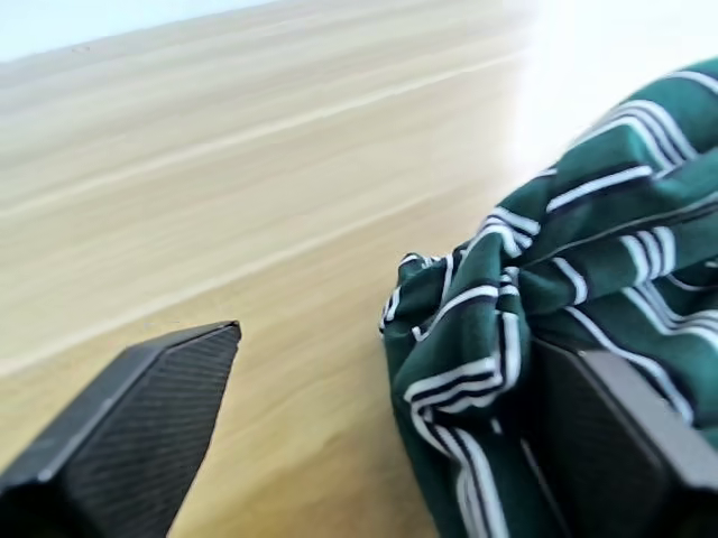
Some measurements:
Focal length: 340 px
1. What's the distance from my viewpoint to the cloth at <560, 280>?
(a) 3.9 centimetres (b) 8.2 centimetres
(b) 8.2 centimetres
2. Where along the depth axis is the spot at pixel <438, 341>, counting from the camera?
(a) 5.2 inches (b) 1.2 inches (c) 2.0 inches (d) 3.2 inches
(d) 3.2 inches
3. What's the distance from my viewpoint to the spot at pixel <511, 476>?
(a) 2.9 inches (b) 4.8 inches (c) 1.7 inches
(a) 2.9 inches
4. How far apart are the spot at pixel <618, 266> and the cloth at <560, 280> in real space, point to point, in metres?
0.014 metres.
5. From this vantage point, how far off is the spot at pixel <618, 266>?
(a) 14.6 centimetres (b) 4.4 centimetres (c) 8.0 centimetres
(c) 8.0 centimetres
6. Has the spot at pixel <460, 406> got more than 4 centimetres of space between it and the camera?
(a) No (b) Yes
(b) Yes
